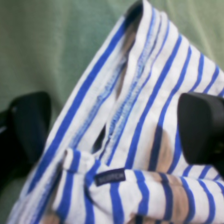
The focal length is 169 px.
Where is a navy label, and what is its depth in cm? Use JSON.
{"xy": [109, 177], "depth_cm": 10.0}
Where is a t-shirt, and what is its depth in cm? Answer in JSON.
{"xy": [149, 102], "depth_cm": 12.6}
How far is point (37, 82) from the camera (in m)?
0.11
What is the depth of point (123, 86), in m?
0.11
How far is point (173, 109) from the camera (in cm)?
13.3
